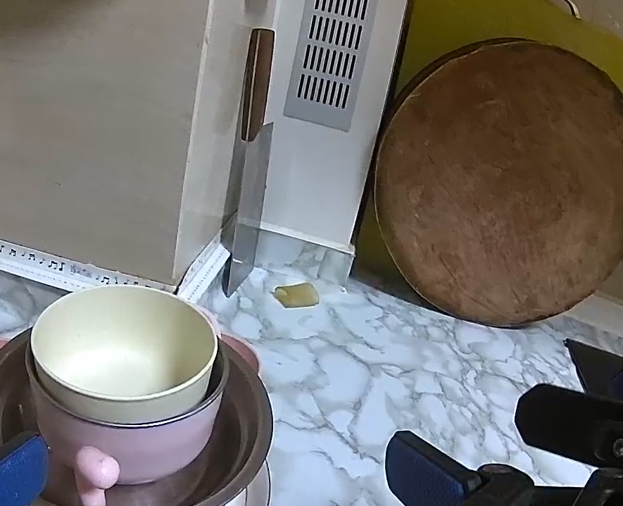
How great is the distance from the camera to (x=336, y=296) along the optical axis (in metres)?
0.70

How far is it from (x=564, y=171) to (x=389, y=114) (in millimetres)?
242

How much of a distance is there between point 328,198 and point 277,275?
12.4 cm

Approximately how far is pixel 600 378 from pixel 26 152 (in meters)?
0.79

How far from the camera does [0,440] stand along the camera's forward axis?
27.2 cm

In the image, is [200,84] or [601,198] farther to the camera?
[601,198]

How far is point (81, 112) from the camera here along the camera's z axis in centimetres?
41.6

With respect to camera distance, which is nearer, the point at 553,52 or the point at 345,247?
the point at 553,52

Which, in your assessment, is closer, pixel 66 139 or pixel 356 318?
pixel 66 139

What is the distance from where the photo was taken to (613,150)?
609 mm

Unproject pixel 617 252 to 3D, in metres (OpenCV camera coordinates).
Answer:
(0.448, -0.013, 0.673)

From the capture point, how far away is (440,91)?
0.59 metres

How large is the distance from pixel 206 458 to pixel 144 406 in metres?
0.08

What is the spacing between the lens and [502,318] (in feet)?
2.40

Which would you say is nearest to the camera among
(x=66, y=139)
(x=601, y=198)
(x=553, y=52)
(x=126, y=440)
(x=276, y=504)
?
(x=126, y=440)

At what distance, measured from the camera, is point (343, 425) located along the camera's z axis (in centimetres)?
47.6

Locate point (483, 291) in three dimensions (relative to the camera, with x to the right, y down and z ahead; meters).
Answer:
(0.244, 0.048, 0.713)

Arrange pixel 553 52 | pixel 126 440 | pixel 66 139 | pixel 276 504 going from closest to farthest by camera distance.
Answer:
1. pixel 126 440
2. pixel 276 504
3. pixel 66 139
4. pixel 553 52

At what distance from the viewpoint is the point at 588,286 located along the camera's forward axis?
2.298 ft

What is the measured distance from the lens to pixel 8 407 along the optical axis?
0.30m

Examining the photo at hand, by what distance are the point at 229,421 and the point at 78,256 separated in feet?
0.80

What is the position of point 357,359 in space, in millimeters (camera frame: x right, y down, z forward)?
(53, 117, 580)

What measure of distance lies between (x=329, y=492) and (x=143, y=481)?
17.2 centimetres
